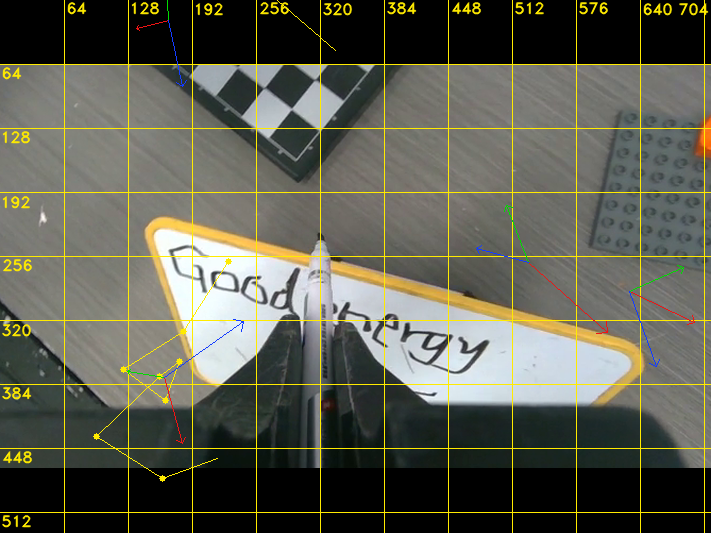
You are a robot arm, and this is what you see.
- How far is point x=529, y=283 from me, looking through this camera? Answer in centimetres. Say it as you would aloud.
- forty-three centimetres
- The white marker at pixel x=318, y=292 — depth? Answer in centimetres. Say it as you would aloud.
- sixteen centimetres
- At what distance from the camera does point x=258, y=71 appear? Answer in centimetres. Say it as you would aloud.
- forty-four centimetres
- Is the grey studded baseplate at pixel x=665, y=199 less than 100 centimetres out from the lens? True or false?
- true
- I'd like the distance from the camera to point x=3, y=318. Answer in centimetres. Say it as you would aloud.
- forty-seven centimetres
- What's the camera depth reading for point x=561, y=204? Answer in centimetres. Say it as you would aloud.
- forty-three centimetres
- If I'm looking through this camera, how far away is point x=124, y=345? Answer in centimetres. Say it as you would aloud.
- forty-six centimetres
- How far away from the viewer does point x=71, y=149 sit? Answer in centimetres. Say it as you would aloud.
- forty-eight centimetres
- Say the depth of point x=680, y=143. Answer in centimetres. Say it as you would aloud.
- forty-two centimetres
